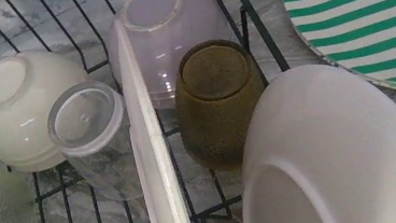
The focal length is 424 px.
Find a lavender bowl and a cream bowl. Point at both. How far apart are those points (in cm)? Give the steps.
Lavender bowl: pixel (167, 23), depth ≈ 32.1 cm
Cream bowl: pixel (27, 107), depth ≈ 34.6 cm
Offset in the image plane ≈ 13.1 cm
Depth offset = 34.6 - 32.1 = 2.5 cm
Straight-line distance = √(offset in the image plane² + depth offset²) = √(13.1² + 2.5²) = 13.3 cm
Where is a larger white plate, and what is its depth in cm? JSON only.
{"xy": [381, 213], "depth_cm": 15.1}
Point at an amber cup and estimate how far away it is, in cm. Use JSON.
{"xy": [214, 99], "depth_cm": 26.7}
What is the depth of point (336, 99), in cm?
17.4
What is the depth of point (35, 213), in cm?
39.8
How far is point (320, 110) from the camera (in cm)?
18.0
